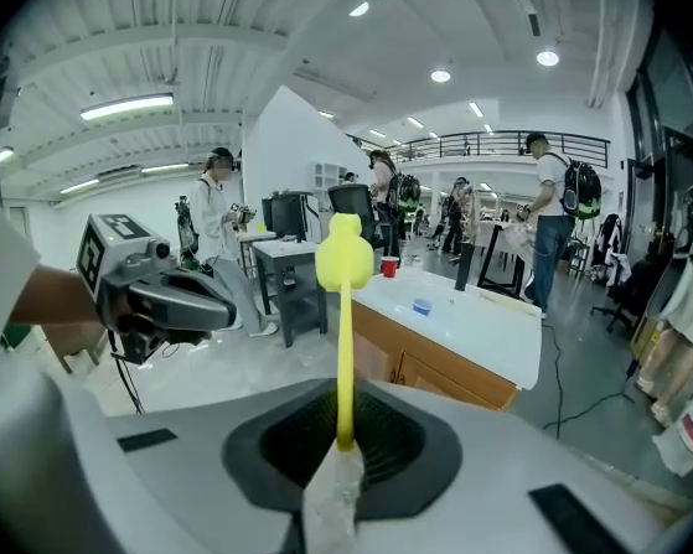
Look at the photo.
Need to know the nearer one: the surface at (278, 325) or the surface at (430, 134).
The surface at (278, 325) is in front.

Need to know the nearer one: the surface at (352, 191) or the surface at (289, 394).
The surface at (289, 394) is in front.

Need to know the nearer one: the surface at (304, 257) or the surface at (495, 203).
The surface at (304, 257) is in front.

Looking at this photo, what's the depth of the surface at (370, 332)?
Estimated at 0.60 m.

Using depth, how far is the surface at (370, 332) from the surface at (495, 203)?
roughly 6.10 m

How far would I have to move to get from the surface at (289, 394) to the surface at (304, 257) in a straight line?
Somewhere around 1.32 m.

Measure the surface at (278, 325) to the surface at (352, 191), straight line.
I'd say 1.45 m.

